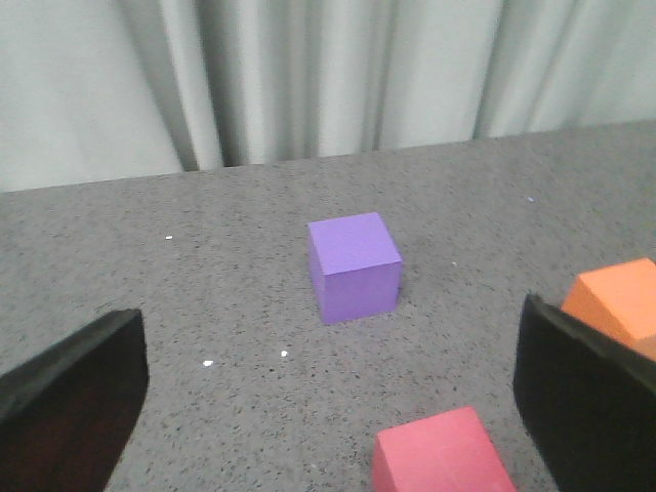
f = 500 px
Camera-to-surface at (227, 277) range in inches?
Somewhere near 17.5 in.
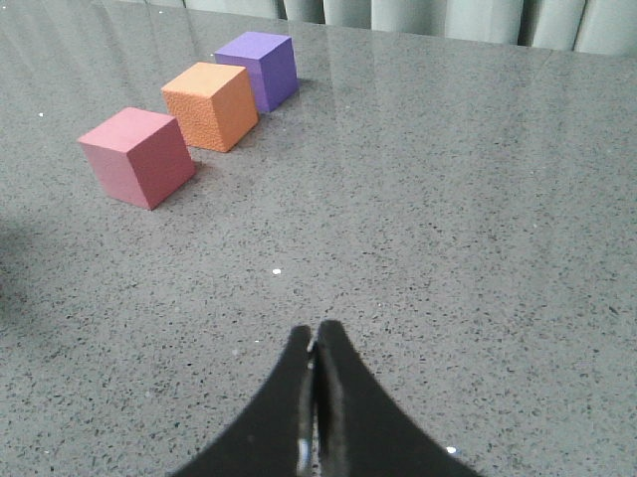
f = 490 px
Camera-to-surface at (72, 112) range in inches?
Somewhere near 23.1 in.
